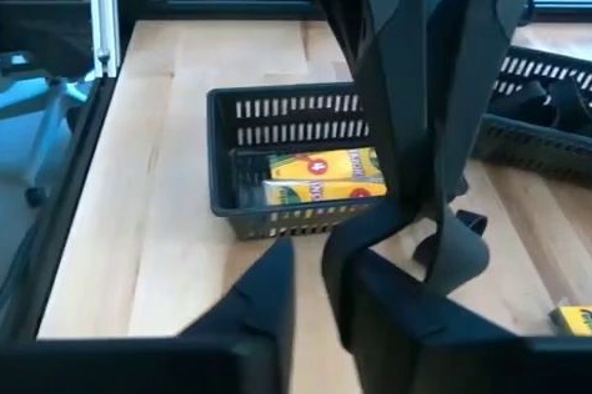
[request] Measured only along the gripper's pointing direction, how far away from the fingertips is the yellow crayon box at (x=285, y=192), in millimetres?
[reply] I'd say 156 millimetres.
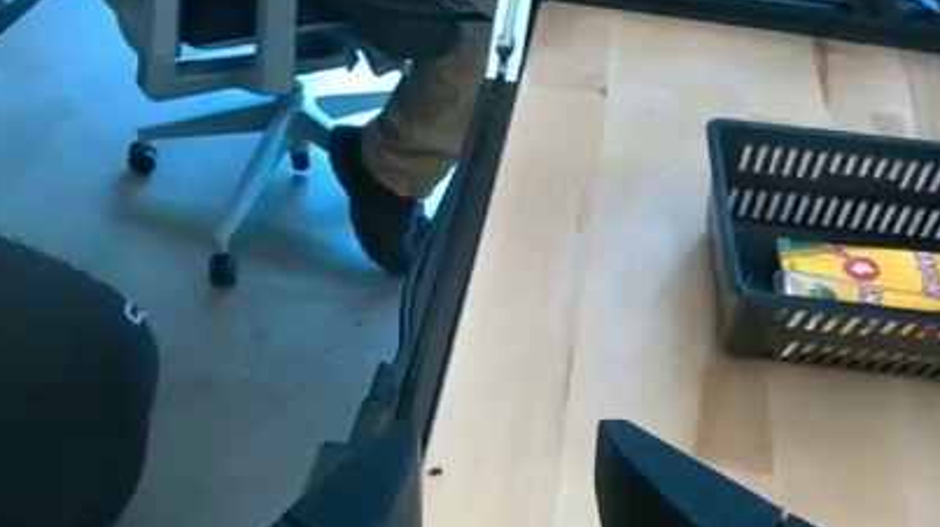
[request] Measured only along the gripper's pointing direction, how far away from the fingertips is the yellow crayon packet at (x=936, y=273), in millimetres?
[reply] I'd say 225 millimetres.
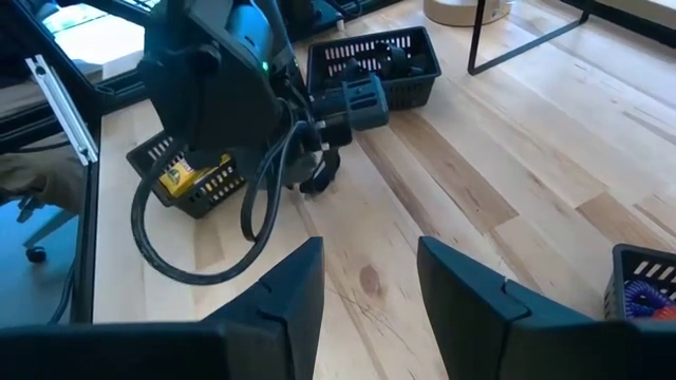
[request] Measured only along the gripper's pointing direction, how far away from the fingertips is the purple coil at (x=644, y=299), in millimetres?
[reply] I'd say 95 millimetres.
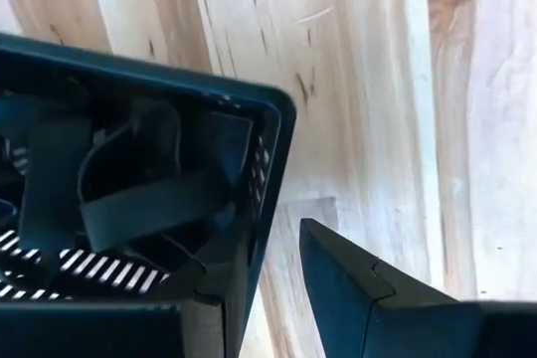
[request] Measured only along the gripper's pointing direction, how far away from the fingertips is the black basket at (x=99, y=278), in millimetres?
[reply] I'd say 32 millimetres.
